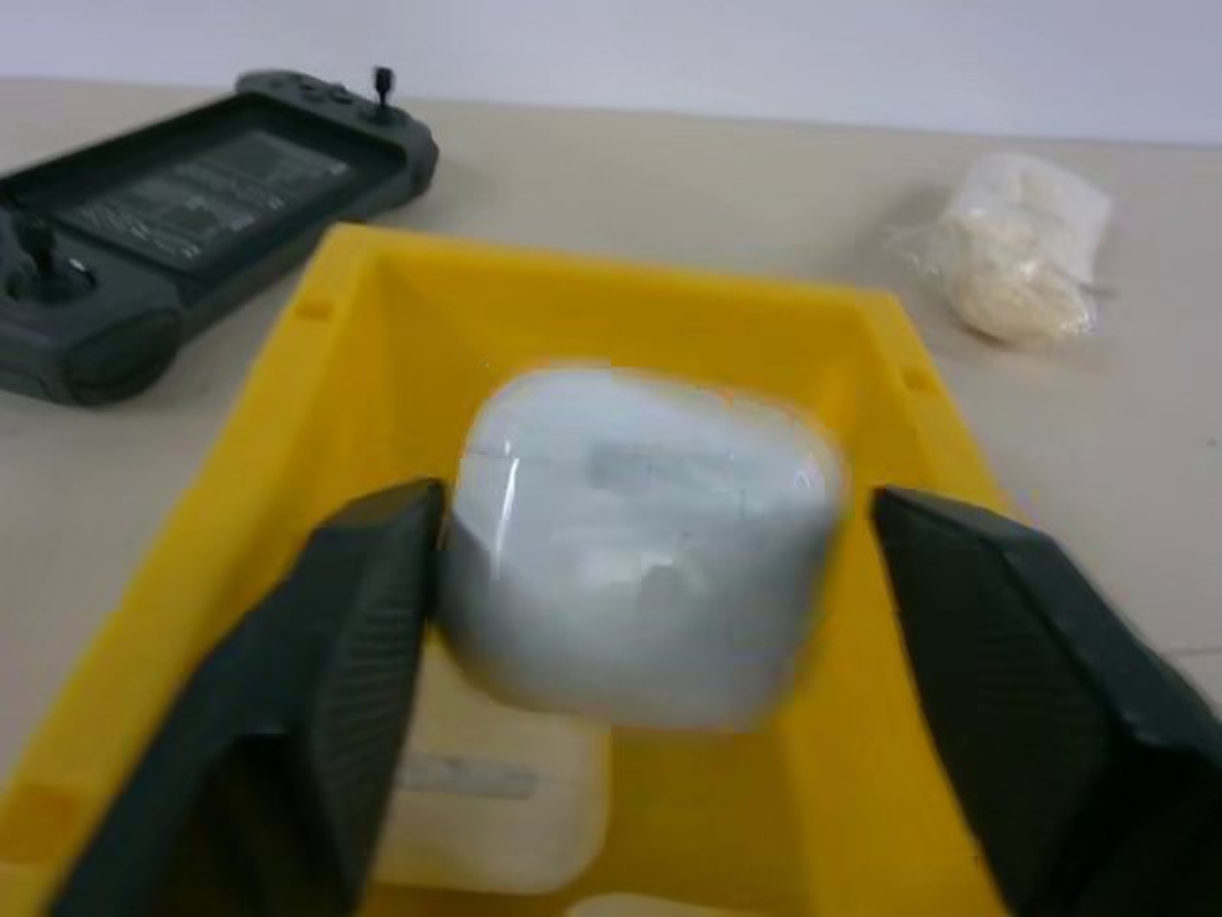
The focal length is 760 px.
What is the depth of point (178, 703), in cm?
6.1
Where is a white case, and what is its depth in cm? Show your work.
Position in the image: (642, 543)
Endpoints: (451, 507), (818, 593)
Size in the image = √((818 - 451)² + (593 - 507)²) = 377 px
True size ≈ 4.7 cm
Distance from the camera = focal length × true size / size in the image = 760 × 4.7 / 377 = 9.5 cm
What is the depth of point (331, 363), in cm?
13.5
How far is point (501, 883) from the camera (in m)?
0.122
